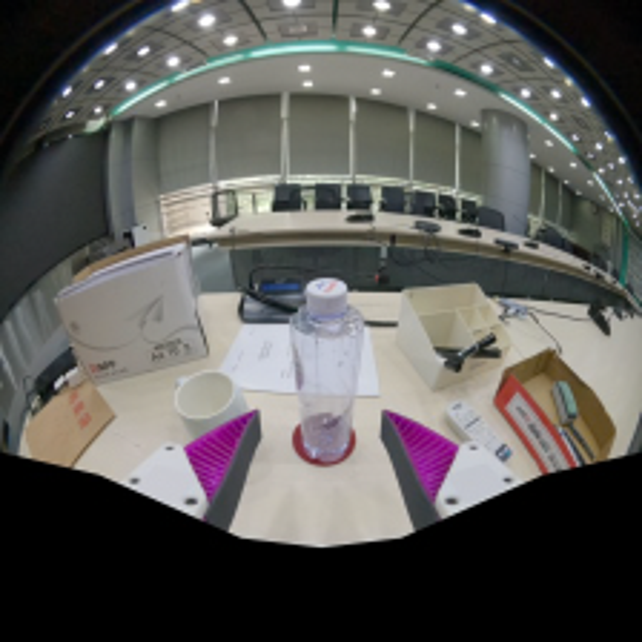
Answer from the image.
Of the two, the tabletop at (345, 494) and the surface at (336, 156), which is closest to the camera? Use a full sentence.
When the tabletop at (345, 494) and the surface at (336, 156) are compared by distance to the camera, the closer is the tabletop at (345, 494).
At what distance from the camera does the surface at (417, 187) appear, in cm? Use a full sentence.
The surface at (417, 187) sits 489.6 centimeters from the camera.
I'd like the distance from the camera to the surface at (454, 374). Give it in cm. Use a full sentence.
The estimated depth of the surface at (454, 374) from the camera is 39.4 centimeters.
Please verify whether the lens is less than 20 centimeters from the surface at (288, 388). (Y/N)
N
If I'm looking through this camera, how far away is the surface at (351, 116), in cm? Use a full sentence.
The surface at (351, 116) appears at a camera distance of 384.7 centimeters.
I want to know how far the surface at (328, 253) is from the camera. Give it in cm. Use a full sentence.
From where the picture was taken, the surface at (328, 253) is about 196.6 centimeters away.
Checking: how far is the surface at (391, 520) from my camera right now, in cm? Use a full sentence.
The surface at (391, 520) has a depth from the camera of 21.8 centimeters.
